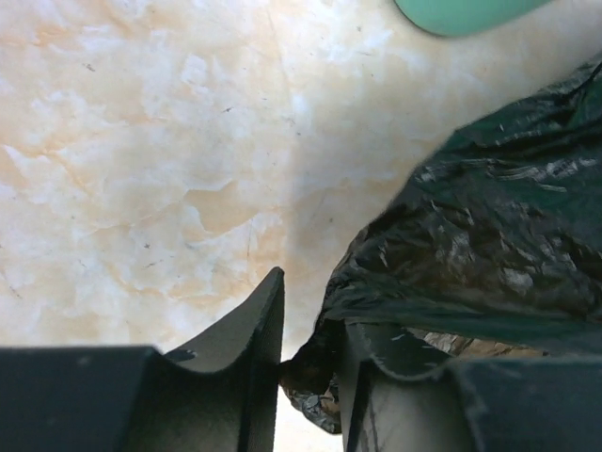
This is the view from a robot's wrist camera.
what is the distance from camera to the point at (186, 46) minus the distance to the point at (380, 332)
14.0 centimeters
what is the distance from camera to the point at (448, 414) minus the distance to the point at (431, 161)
-22.5 centimeters
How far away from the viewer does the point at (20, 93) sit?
20.8 centimeters
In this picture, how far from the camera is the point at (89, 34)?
21.6 centimeters
